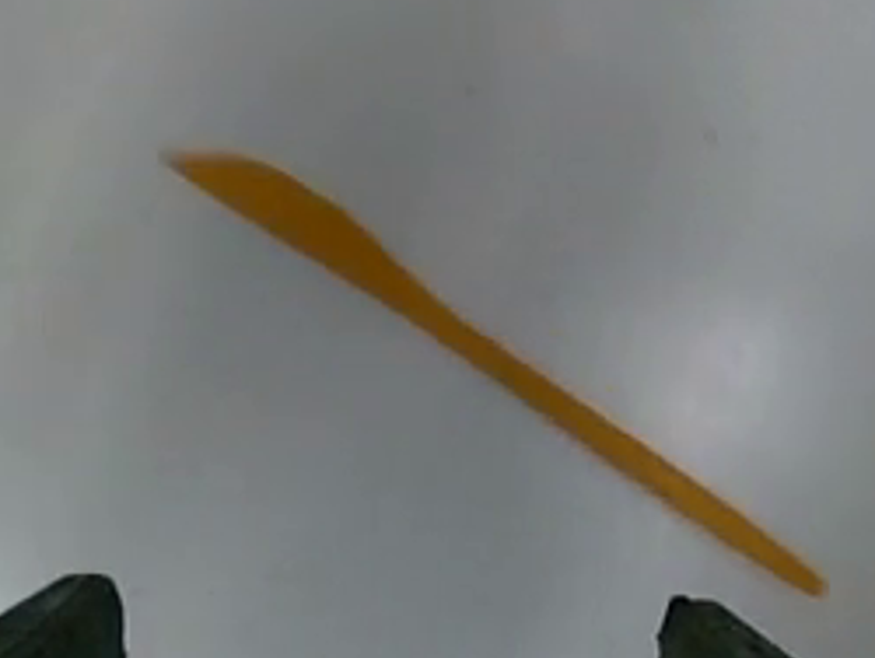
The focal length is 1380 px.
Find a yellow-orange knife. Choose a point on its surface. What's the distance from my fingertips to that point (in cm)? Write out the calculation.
Where the fingertips would meet: pixel (381, 614), depth ~ 14.9 cm
Yellow-orange knife: pixel (253, 187), depth ~ 31.4 cm
Ahead = object depth - fingertip depth = 31.4 - 14.9 = 16.5 cm
Right of the fingertips ~ -3.6 cm
Down from the fingertips ~ -7.9 cm
Straight-line distance = sqrt(ahead**2 + right**2 + down**2) = sqrt(16.5**2 + (-3.6)**2 + (-7.9)**2) = 18.6 cm
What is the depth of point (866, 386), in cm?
35.4
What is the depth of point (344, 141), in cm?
32.0
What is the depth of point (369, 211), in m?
0.321
